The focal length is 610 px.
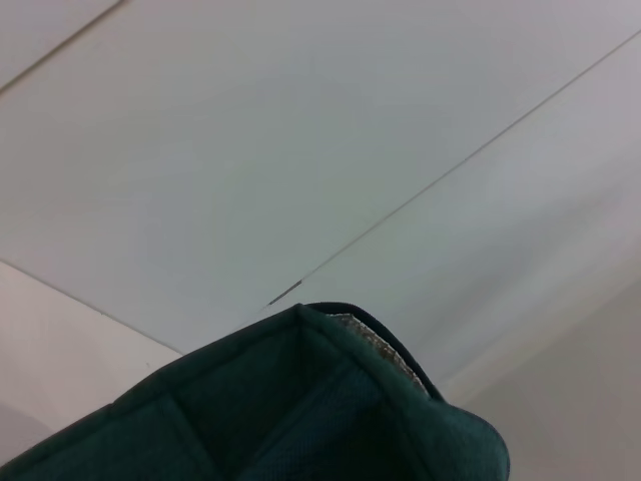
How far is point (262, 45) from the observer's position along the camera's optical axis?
404 mm

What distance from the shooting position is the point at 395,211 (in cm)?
65.3

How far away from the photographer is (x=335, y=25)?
42.2cm

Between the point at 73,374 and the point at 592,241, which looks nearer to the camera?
the point at 73,374

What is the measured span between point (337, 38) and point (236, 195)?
15.0 cm

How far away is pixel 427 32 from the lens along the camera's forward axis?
473 mm

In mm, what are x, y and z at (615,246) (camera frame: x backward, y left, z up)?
(-1196, -584, -5)

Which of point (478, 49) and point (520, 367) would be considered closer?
point (478, 49)

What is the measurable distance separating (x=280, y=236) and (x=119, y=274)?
6.01 inches

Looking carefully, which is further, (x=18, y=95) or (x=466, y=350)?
(x=466, y=350)

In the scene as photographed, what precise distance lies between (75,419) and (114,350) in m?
0.12

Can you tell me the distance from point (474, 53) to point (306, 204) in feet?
0.64

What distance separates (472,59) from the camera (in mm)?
525

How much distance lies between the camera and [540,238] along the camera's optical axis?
0.94m

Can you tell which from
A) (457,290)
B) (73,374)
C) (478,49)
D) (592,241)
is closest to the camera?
(73,374)

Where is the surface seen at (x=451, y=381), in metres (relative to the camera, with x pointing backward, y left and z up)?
(-1.345, -0.300, -0.303)

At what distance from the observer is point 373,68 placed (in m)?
0.47

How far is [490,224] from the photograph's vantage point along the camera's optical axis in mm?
808

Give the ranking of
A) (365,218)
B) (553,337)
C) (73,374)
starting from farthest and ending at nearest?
1. (553,337)
2. (365,218)
3. (73,374)

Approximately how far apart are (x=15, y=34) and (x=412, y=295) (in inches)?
24.89

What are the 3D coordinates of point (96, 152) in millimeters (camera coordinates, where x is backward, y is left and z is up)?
(-403, 143, 59)

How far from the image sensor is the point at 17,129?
0.36 metres

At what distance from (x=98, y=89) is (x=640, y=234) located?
1.16 m
